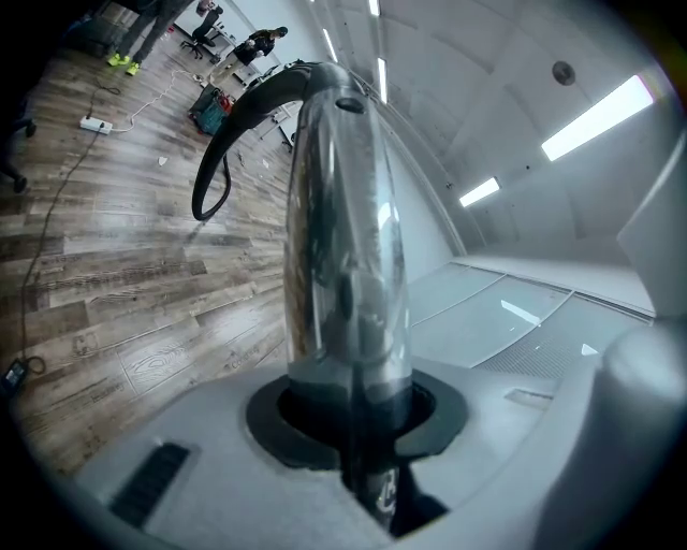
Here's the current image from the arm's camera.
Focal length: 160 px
What's the range from the camera to the wand at (344,248) (m)?
0.06 m
What's the depth of pixel (453,250) in this frame (m)?
3.94 m
Depth estimate for pixel (258,309), please. Report lengths in m.
1.02 m
